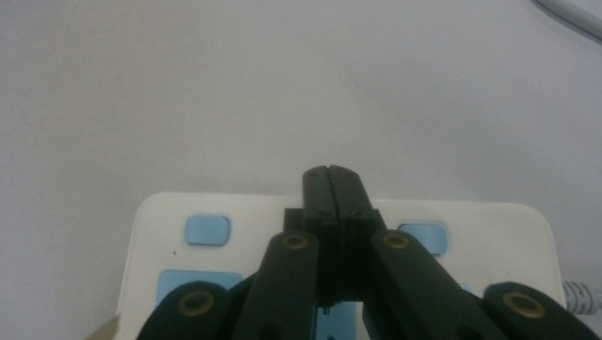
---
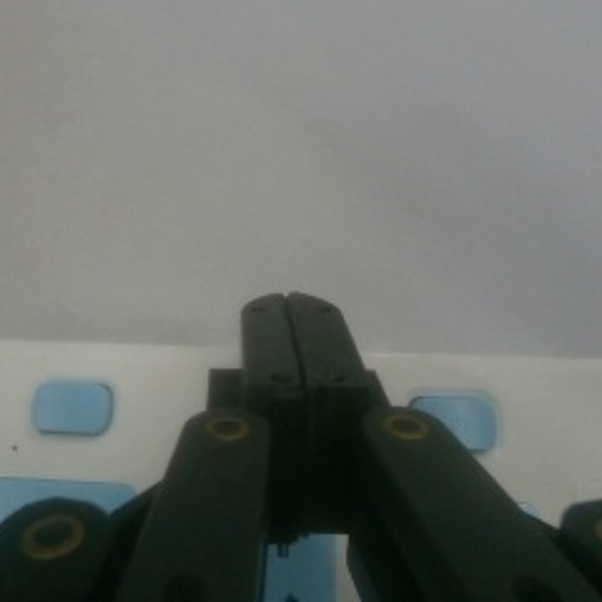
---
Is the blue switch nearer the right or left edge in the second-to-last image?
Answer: Left.
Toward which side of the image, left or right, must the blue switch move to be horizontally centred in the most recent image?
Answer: Right.
